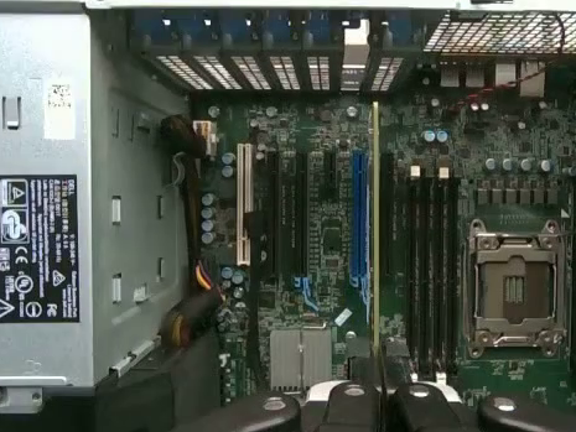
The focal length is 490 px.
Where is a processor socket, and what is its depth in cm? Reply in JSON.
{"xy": [515, 269], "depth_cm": 35.8}
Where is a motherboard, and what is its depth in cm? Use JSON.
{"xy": [491, 198], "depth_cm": 35.6}
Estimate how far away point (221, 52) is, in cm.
25.2
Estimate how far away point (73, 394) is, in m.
0.209
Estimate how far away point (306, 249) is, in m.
0.348
